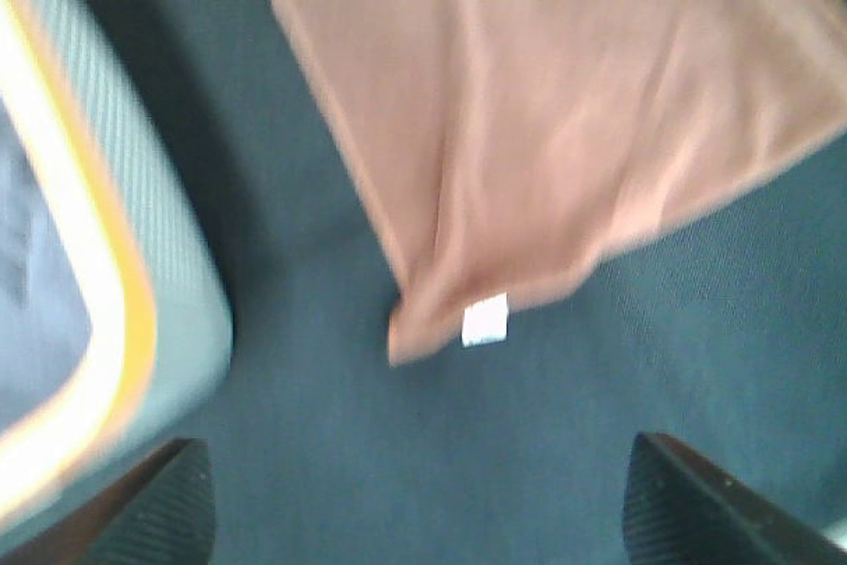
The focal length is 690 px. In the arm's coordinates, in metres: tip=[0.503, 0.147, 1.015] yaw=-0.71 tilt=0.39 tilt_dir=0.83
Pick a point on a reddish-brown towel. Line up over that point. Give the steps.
Reddish-brown towel: pixel (523, 140)
Going straight down, the gripper lands at: (399, 369)
Gap right in the picture ≈ 0.071 m
Gap up in the picture ≈ 0.138 m
Picture right, in the arm's axes = (cos(yaw), sin(yaw)) = (cos(-0.71), sin(-0.71)) = (0.758, -0.652)
Picture up, in the arm's axes = (-sin(yaw), cos(yaw)) = (0.652, 0.758)
Move = gap right × picture right + gap up × picture up = 0.071 × (0.758, -0.652) + 0.138 × (0.652, 0.758) = (0.144, 0.058) m
Target = tip + move = (0.503, 0.147) + (0.144, 0.058) = (0.647, 0.205) m
Length of the move = √(0.144² + 0.058²) = 0.155 m
Lined up to begin with (within 0.02 m)? 0.155 ≥ 0.02, so no
